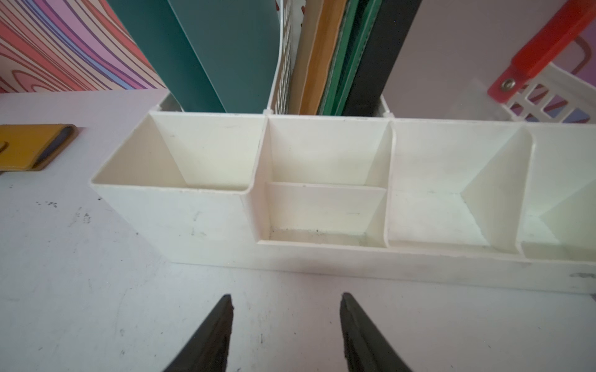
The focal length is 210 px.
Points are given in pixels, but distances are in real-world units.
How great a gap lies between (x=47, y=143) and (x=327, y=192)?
0.34 metres

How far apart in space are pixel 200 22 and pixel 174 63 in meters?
0.03

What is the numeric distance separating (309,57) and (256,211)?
97 millimetres

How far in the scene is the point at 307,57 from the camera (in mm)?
139

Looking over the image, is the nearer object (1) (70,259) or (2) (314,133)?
(2) (314,133)

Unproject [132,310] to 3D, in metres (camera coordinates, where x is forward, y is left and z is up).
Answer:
(0.151, 0.113, -0.085)

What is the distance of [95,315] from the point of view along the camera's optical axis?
0.492 feet

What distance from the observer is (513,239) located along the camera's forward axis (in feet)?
0.44

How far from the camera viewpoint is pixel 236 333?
141 mm

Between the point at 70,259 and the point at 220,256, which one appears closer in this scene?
the point at 220,256

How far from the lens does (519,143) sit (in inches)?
5.17

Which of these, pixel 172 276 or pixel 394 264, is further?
pixel 172 276

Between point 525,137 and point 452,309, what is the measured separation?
0.12 m

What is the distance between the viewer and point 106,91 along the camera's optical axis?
0.37 m

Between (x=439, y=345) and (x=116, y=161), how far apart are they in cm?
22.7

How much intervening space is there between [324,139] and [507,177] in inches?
4.88

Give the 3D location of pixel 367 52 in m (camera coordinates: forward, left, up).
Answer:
(0.120, -0.046, 0.071)

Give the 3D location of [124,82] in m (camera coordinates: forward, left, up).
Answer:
(0.389, 0.306, 0.179)

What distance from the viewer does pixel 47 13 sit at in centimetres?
32.0

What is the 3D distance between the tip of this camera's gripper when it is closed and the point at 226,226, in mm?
55

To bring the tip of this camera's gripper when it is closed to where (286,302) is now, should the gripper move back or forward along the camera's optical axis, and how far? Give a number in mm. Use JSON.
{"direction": "forward", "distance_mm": 56}

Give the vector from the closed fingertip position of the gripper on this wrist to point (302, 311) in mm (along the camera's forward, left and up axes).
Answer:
(53, -10, -33)

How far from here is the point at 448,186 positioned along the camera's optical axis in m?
0.17

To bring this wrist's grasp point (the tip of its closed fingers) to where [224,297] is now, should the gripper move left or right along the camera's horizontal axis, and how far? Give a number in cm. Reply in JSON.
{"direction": "left", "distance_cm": 2.8}

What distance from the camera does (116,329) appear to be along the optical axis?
0.14 metres
